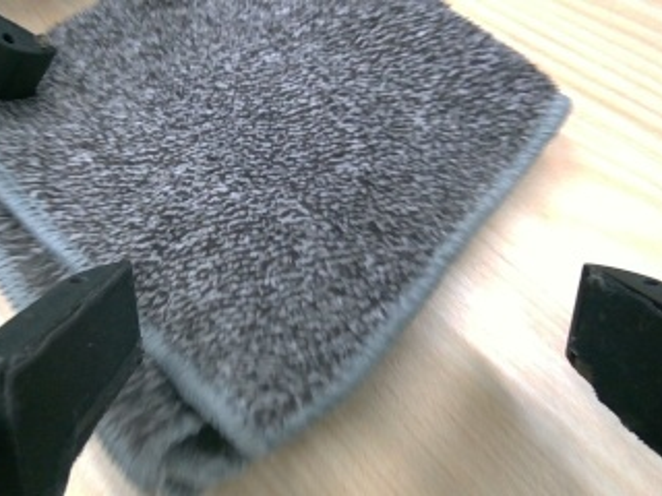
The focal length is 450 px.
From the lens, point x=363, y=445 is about 0.108 metres away.
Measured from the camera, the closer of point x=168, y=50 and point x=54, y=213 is point x=54, y=213.
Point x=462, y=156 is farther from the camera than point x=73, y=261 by 0.027 metres.
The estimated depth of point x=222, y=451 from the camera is 0.096 metres.
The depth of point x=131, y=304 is 0.079 metres.
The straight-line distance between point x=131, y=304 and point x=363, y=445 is 0.064 metres.
